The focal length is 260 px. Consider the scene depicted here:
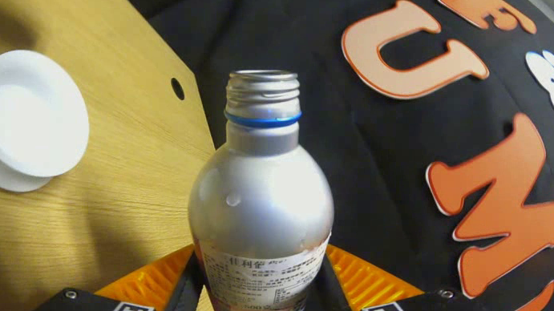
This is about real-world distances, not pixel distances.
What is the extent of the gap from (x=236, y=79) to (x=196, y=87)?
2.127 feet

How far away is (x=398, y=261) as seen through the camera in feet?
1.408

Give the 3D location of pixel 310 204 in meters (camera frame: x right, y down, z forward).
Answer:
(0.012, 0.020, 0.090)

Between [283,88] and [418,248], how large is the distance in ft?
1.621

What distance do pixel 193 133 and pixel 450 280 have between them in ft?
2.173

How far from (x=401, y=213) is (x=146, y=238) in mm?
436

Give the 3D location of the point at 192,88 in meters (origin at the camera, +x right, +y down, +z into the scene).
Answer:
(-0.226, -0.203, 0.645)

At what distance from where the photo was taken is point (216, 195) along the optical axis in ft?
0.287

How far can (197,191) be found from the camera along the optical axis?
9.4cm

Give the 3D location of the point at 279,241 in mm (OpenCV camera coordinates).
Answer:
(1, 34, 85)

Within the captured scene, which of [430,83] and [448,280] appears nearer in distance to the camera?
[448,280]

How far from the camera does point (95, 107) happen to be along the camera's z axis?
28.9cm

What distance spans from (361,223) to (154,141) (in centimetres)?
42.0

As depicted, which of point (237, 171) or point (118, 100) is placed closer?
point (237, 171)

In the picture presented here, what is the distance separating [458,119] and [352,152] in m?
0.256

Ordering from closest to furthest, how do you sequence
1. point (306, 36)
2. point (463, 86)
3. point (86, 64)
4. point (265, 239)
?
point (265, 239), point (86, 64), point (463, 86), point (306, 36)

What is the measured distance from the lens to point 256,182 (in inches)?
3.37

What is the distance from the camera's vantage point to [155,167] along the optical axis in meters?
0.370

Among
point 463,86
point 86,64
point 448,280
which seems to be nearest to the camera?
point 86,64

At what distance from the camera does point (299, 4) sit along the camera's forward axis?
0.606 m

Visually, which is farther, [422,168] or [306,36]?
[306,36]

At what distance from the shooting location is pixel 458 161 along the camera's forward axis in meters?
0.420

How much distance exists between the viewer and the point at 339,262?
0.388 ft
